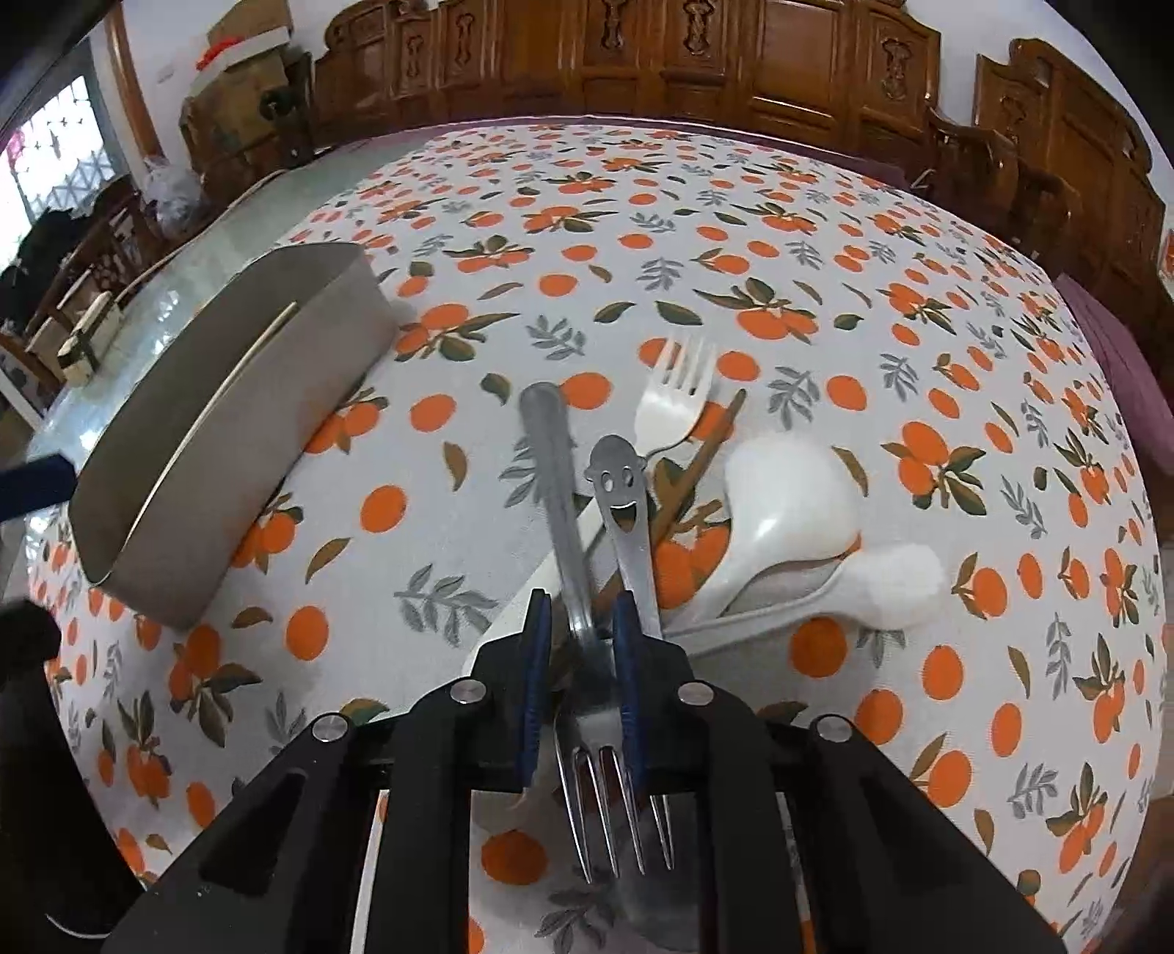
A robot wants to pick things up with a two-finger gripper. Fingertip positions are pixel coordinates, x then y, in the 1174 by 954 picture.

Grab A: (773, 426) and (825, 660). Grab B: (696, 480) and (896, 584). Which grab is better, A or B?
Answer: A

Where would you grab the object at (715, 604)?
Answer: [[776, 427], [822, 658]]

